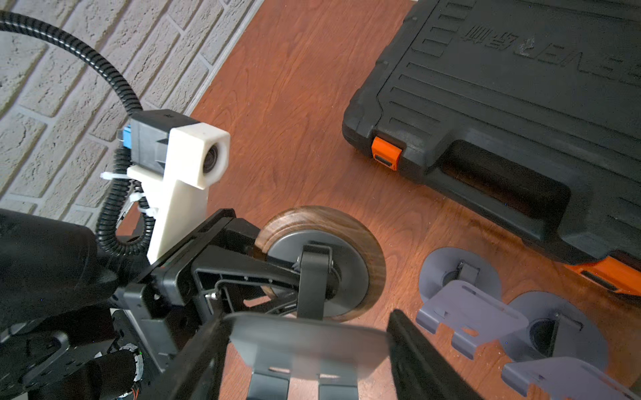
vertical aim offset for the black tool case @ (501,88), gripper frame	Up by 7.8 cm.
L/R of the black tool case @ (501,88) w.r.t. gripper	Right.
the black tool case @ (501,88) offset from the jaw tips along pointing direction	19.1 cm.
